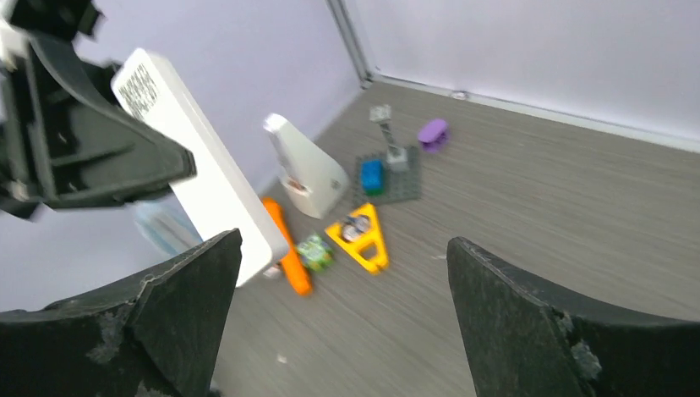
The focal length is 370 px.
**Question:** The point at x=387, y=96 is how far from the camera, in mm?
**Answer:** I'd estimate 871 millimeters.

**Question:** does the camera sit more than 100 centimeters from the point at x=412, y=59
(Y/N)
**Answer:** N.

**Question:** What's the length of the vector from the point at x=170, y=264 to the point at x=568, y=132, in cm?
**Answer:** They're about 68.3 centimeters apart.

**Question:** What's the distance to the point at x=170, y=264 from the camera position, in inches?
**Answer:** The camera is 4.2 inches from the point at x=170, y=264.

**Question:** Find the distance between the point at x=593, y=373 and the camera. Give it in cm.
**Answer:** Its depth is about 6.2 centimeters.

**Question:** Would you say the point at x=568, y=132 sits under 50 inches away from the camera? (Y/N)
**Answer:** Y.

